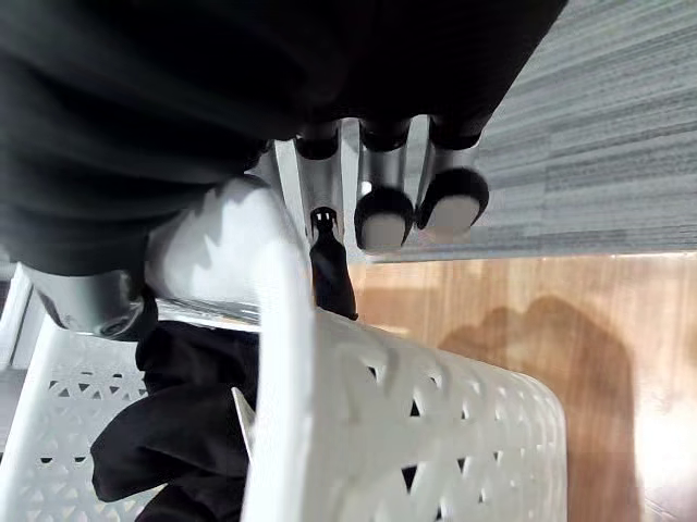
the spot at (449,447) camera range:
6.6cm.
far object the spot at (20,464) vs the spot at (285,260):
The spot at (20,464).
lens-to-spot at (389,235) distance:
11.5cm.
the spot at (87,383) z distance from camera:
18.9cm.
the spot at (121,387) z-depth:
20.2cm.
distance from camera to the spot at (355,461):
4.7cm.
